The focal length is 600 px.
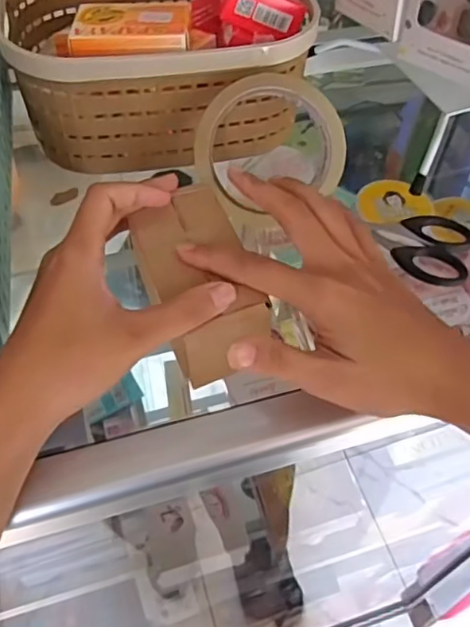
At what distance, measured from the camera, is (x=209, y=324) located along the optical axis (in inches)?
11.85

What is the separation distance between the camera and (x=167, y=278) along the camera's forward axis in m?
0.321

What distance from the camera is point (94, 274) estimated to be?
0.957 feet

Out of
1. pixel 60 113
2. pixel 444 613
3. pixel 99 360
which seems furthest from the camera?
pixel 444 613

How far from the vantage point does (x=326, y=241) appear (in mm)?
314

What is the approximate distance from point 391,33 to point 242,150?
0.131 m

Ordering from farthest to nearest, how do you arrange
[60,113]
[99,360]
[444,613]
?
[444,613], [60,113], [99,360]

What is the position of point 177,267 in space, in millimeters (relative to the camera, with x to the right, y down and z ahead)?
(-31, -26, 322)

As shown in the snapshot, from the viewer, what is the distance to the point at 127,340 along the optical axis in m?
0.287

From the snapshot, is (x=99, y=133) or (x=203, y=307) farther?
(x=99, y=133)

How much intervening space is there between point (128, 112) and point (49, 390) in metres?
0.204

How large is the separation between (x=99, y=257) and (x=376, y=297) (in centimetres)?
14.0

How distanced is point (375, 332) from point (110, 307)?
0.130 m

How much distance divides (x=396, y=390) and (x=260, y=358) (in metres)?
0.069

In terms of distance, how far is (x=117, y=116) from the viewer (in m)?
0.391

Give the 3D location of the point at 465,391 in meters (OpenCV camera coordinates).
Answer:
(0.111, 0.036, 0.289)

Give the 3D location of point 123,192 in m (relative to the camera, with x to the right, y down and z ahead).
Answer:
(-0.060, -0.067, 0.318)

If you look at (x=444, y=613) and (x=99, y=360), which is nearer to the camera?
(x=99, y=360)

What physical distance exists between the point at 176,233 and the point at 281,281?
0.071 m

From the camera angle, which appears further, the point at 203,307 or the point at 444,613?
the point at 444,613

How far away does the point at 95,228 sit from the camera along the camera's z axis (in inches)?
11.80

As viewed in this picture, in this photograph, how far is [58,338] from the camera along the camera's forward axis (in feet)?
0.908

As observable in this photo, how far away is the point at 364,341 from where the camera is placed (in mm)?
290
